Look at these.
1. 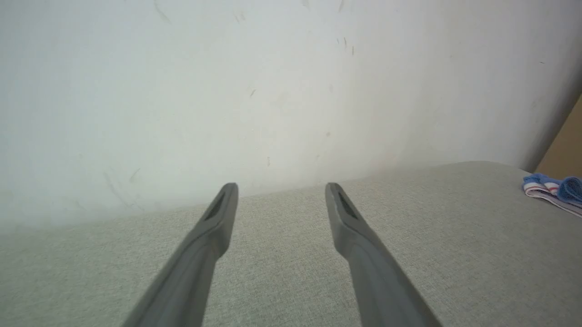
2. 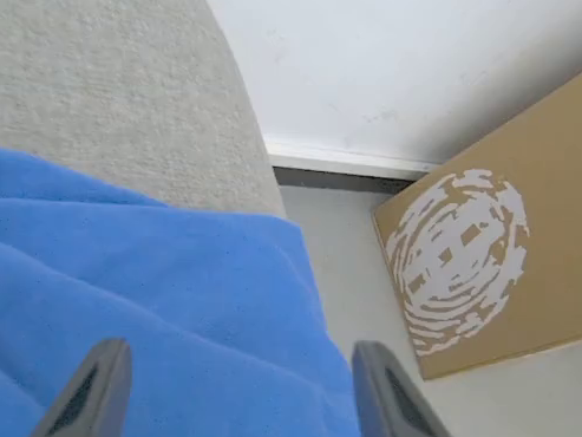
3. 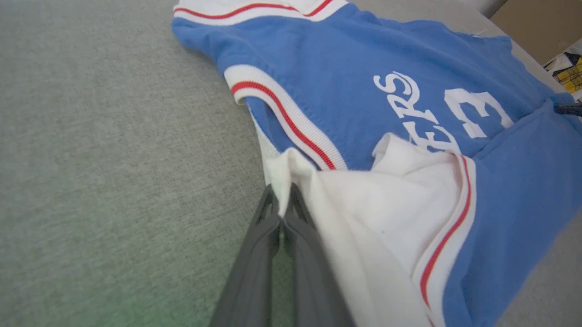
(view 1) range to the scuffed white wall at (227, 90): 35.9 cm.
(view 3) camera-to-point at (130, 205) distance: 9.6 cm.
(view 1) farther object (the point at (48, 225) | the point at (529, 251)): The point at (48, 225).
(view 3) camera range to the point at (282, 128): 12.4 cm.
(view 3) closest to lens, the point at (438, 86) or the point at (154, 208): The point at (154, 208).
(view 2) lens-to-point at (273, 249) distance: 22.0 cm.
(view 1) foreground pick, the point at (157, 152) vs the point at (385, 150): The point at (157, 152).
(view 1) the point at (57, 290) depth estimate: 17.3 cm.
